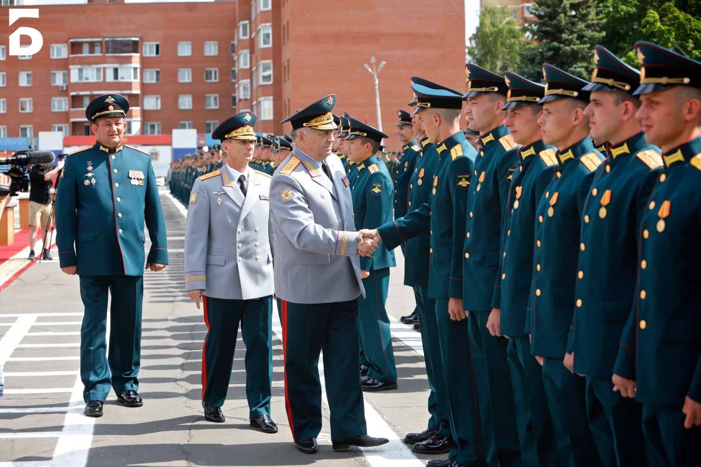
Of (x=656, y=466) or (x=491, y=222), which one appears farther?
(x=491, y=222)

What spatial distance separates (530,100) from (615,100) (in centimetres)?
95

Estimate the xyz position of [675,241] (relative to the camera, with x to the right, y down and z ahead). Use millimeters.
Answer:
(1260, 29, 3590)

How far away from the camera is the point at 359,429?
20.8 ft

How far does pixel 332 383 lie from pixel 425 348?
0.88 metres

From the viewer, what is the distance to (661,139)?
373 centimetres

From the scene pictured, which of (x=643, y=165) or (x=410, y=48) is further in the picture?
(x=410, y=48)

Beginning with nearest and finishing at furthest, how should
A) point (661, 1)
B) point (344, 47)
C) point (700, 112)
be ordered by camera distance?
point (700, 112) < point (661, 1) < point (344, 47)

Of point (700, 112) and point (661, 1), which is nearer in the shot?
point (700, 112)

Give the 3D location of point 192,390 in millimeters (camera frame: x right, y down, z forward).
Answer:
(-1393, 1393, 8203)

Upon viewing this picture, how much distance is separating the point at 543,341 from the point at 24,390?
211 inches

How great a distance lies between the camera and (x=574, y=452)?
14.8 ft

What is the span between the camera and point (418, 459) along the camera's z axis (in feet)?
19.9

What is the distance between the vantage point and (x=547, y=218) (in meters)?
4.57

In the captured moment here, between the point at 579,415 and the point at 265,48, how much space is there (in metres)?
77.3

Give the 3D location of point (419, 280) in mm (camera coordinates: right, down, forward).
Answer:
(504, 341, 6797)

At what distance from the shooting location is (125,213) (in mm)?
7629

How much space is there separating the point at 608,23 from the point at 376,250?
43.4m

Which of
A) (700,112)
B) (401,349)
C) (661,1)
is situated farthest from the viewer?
(661,1)

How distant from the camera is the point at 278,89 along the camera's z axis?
78.8m

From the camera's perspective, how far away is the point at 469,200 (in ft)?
18.6

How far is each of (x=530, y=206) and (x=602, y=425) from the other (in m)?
1.22

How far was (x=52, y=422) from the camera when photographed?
712 cm
